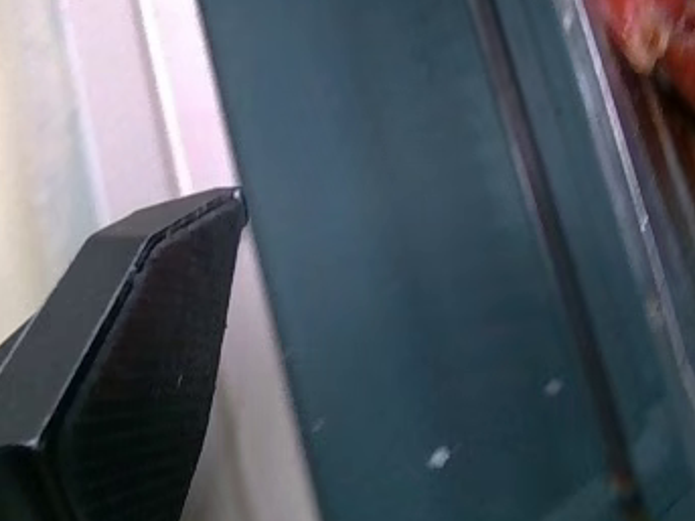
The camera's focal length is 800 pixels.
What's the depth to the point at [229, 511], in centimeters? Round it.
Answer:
11 cm.
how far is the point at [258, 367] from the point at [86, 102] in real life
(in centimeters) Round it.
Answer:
4 cm.
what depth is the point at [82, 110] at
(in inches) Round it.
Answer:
4 in.
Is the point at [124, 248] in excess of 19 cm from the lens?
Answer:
No.
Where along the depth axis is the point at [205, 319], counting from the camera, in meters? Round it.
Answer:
0.09 m.
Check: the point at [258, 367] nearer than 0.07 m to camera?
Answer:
No.
